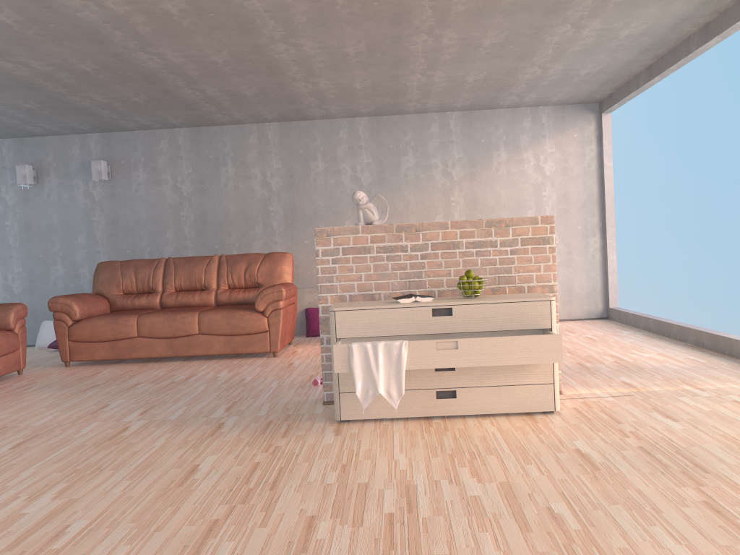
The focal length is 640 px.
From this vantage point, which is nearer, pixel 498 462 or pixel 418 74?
pixel 498 462

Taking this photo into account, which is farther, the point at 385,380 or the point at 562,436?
the point at 385,380

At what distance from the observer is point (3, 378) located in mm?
5422

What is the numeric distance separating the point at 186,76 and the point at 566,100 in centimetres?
408

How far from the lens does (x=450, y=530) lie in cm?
202

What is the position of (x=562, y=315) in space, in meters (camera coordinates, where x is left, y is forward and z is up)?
(-2.22, 7.39, -0.44)

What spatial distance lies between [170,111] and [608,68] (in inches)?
170

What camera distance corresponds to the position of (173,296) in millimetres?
6393

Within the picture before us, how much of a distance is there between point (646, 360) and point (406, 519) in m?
3.21

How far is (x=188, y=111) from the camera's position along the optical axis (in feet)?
21.9

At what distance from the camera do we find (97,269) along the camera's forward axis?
6609 millimetres

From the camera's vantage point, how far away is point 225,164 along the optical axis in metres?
7.47

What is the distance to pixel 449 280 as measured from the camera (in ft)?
12.4

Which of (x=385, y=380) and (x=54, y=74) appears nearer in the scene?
(x=385, y=380)

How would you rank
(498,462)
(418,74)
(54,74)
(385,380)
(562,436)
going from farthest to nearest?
(418,74), (54,74), (385,380), (562,436), (498,462)

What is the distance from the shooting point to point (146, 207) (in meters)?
7.52

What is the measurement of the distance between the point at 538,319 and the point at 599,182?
4.56m

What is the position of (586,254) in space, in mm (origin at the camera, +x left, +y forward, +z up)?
(-2485, 7357, 261)

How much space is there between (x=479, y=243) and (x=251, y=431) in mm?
1662

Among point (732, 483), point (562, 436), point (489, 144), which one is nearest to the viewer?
point (732, 483)

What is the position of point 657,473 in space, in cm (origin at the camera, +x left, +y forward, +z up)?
(-109, 242, -74)

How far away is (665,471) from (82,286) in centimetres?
688

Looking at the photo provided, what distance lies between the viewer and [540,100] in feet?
23.0
